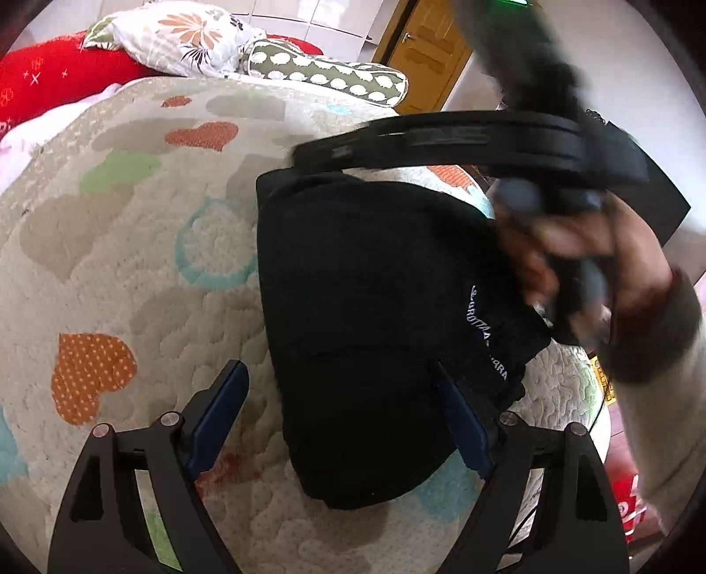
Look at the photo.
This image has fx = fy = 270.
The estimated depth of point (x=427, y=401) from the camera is 10.7 centimeters.
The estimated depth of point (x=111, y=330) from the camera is 10.9 centimeters.
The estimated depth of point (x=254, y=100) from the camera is 33.7 centimeters.
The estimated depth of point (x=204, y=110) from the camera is 28.6 centimeters.
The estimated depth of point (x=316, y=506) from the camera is 9.6 centimeters.
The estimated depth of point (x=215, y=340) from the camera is 13.2 centimeters.
